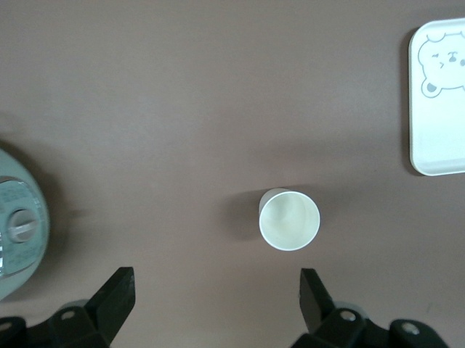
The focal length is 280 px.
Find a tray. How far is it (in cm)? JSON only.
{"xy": [437, 52], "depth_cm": 40.8}
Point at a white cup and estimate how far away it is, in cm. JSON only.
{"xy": [289, 214], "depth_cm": 43.7}
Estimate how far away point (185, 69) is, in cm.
40.3
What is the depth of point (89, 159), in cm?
41.7
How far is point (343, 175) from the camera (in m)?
0.433
